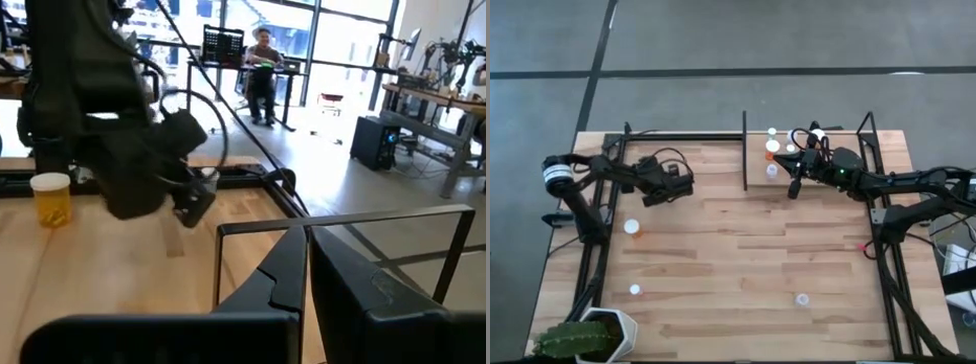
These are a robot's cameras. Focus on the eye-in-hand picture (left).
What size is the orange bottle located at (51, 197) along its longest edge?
Approximately 7.7 centimetres

